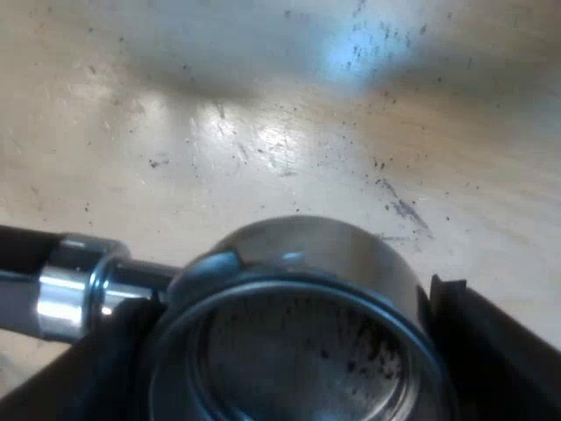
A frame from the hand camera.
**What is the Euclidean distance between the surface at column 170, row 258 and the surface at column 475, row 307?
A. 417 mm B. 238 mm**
B

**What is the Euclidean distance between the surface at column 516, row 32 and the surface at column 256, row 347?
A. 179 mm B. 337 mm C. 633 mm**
A

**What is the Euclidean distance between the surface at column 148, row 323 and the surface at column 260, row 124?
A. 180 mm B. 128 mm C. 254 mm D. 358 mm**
A

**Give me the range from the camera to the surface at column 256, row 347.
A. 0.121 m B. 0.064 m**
A

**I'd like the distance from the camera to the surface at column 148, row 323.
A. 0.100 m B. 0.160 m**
A

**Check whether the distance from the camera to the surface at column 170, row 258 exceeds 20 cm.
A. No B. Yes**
B

